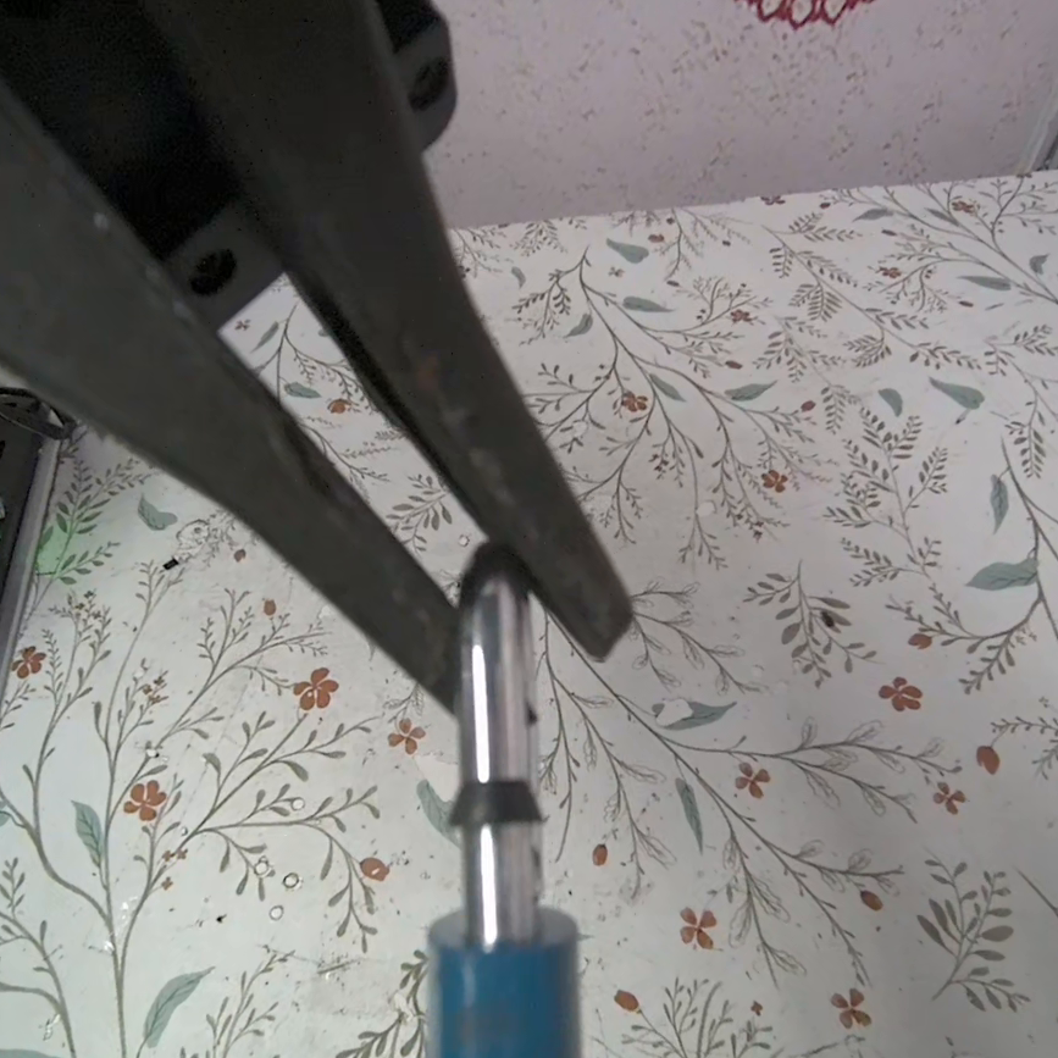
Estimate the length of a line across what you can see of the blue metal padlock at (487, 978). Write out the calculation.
Real size ≈ 1.3 cm
Opposite edges: (431, 980), (579, 977)
Size in the image = sqrt((579 - 431)^2 + (980 - 977)^2) = 148 px
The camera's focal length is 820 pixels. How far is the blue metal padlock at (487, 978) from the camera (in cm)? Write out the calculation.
Depth = focal length * real size / size in the image = 820 * 1.3 / 148 = 7.2 cm
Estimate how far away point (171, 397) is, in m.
0.070
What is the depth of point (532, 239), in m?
0.559
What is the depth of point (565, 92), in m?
0.587
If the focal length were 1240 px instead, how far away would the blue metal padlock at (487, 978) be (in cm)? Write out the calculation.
Depth = focal length * real size / size in the image = 1240 * 1.3 / 148 = 10.9 cm
